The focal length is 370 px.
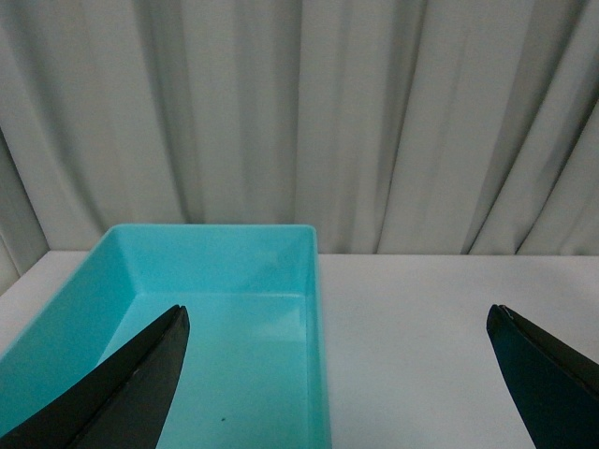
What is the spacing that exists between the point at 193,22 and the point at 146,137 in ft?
0.475

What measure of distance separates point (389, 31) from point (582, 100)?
0.248 meters

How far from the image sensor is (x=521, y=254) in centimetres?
58.9

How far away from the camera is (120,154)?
472mm

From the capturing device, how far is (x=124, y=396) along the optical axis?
0.229 feet

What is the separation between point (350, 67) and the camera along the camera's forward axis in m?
0.416

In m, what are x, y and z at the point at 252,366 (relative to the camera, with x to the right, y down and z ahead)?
(-0.050, 0.145, 0.396)

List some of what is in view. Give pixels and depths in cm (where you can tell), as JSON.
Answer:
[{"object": "grey curtain", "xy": [374, 123], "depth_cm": 45.4}, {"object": "turquoise bin", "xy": [314, 282]}, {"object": "white worktop", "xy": [440, 327]}]

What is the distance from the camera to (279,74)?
42.9 centimetres

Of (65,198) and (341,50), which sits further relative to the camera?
(65,198)

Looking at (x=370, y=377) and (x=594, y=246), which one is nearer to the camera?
(x=370, y=377)

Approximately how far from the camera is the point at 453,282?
52.9 centimetres

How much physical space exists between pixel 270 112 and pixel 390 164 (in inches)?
6.69

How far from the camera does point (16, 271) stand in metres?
0.519

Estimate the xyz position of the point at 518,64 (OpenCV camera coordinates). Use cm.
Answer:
(24.1, -18.2, 40.7)

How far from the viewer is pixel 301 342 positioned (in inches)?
16.77

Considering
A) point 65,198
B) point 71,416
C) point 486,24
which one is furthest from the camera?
point 65,198

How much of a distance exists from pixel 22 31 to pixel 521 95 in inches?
22.65
